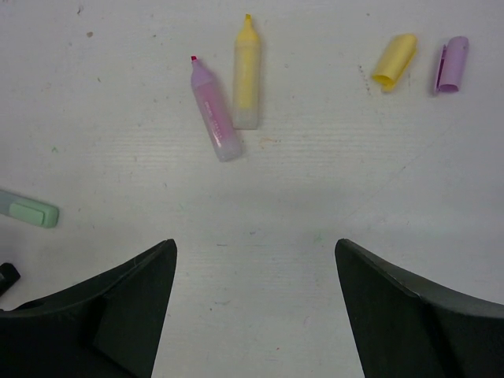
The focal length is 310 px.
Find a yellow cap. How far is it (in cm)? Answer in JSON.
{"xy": [399, 53], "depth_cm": 25.1}
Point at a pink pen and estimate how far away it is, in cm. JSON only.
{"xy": [226, 145], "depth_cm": 28.9}
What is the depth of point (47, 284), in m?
0.336
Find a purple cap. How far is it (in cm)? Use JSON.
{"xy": [453, 54], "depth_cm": 24.7}
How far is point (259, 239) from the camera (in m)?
0.296
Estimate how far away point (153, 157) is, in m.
0.309
